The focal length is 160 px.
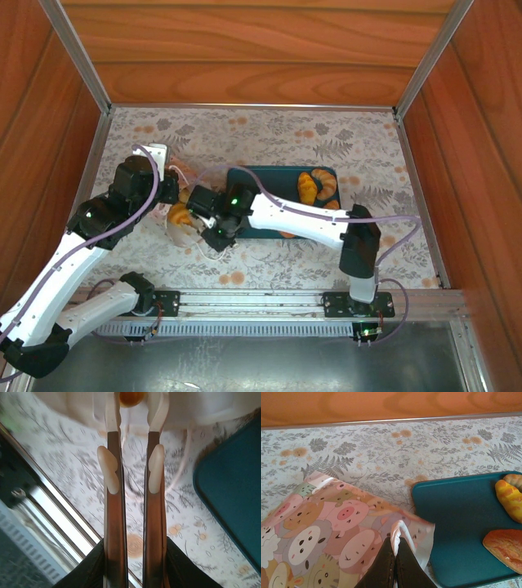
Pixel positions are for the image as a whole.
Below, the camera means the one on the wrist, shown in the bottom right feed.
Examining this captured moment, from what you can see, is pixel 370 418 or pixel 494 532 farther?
pixel 370 418

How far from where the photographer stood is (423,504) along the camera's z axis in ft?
1.401

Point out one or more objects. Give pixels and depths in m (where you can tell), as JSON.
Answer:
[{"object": "teal tray", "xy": [452, 527], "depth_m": 0.400}, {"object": "pastel animal-print paper bag", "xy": [322, 531]}, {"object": "tabletop", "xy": [383, 461], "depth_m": 0.498}, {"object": "reddish flat pastry", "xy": [505, 549], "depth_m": 0.355}, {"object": "yellow croissant", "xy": [510, 499], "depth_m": 0.416}]

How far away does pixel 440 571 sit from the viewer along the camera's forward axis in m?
0.348

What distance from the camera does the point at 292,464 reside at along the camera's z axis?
46.4 centimetres

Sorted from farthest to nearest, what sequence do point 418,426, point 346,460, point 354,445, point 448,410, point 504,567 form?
point 448,410
point 418,426
point 354,445
point 346,460
point 504,567

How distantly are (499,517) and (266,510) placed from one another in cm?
60.1

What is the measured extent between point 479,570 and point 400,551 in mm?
374

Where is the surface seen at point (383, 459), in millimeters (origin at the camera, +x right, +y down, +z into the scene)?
(-27, -94, 501)

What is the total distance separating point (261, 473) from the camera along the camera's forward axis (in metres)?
0.440

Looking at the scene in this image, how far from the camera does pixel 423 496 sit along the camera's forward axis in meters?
0.439

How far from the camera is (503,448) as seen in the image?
571mm

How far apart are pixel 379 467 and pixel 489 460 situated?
374 millimetres

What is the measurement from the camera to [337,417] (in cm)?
58.0

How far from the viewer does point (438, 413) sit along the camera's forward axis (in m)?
0.652

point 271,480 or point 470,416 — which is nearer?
point 271,480

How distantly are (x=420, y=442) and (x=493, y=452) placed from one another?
26.0 centimetres

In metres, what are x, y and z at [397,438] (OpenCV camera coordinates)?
(0.021, -0.175, 0.553)
